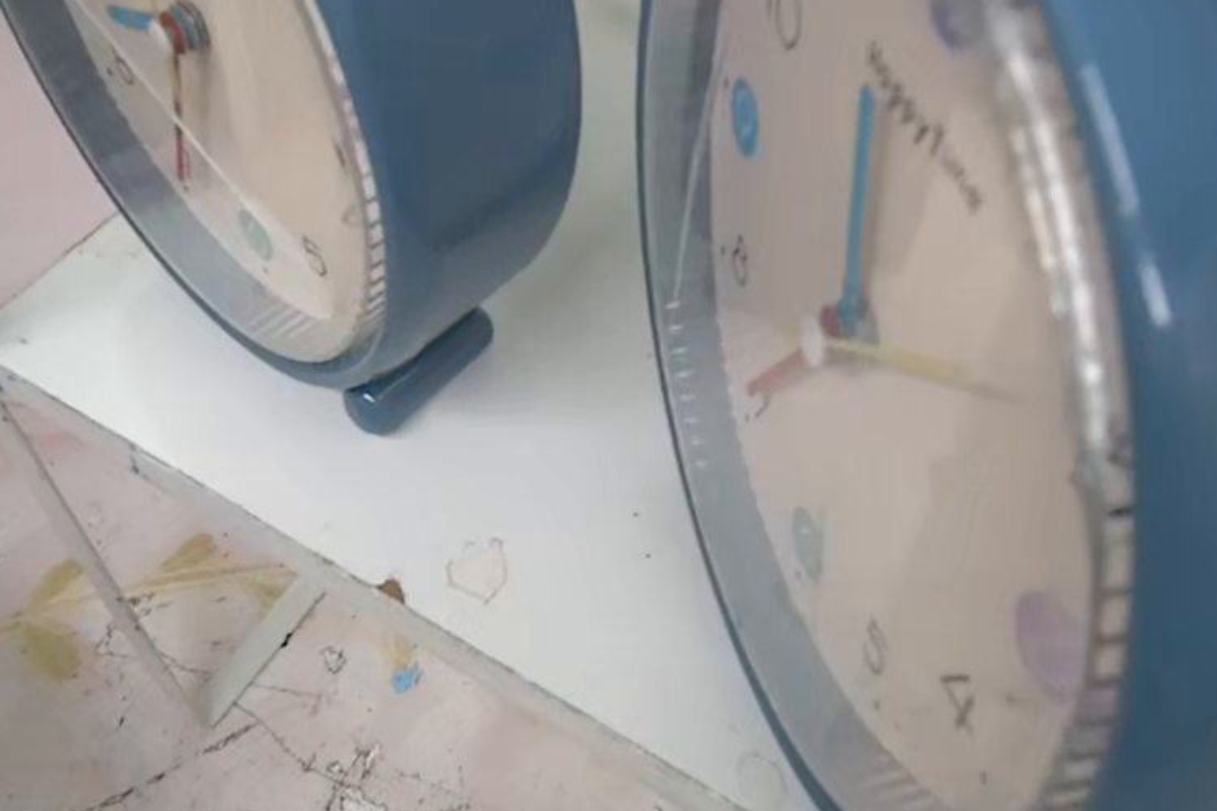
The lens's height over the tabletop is 12.6in.
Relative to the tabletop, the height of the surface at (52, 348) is 6.4in.
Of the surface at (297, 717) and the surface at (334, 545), the surface at (297, 717) is lower.
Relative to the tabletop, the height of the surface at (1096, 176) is 10.8in.
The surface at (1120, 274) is 10.7in above the tabletop.
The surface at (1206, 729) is 9.6in above the tabletop.
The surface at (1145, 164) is 10.9in above the tabletop.
